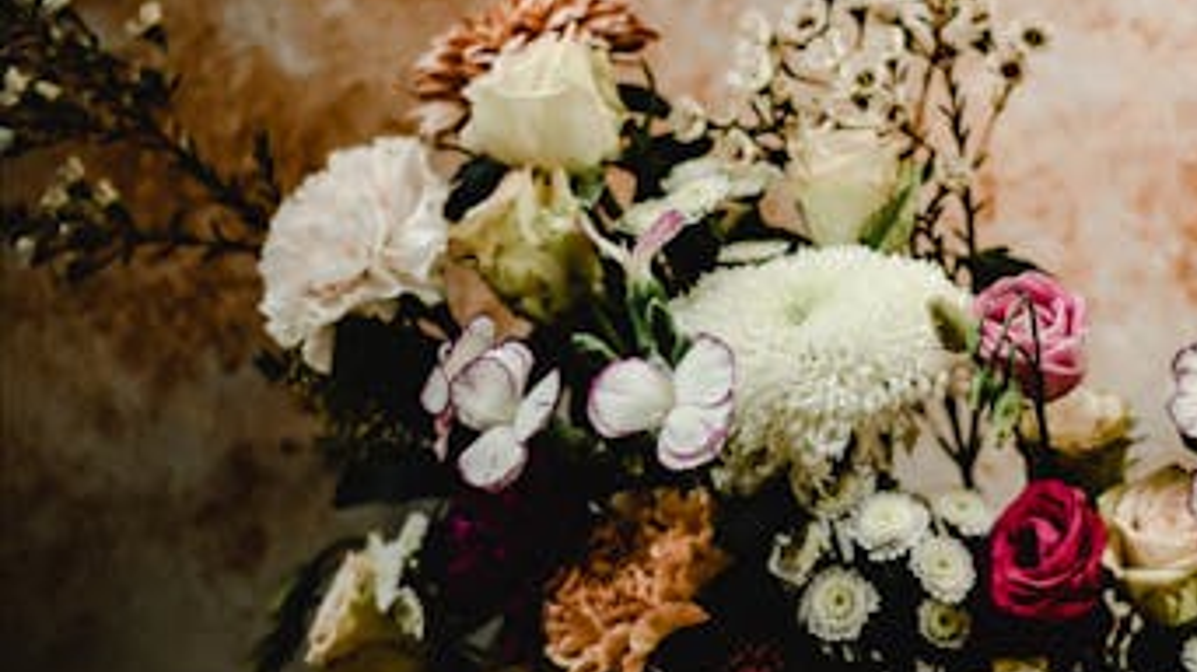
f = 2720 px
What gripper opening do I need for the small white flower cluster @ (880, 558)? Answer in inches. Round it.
Probably around 3 inches.
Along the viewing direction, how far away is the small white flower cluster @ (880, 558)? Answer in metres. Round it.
Around 0.85 metres.
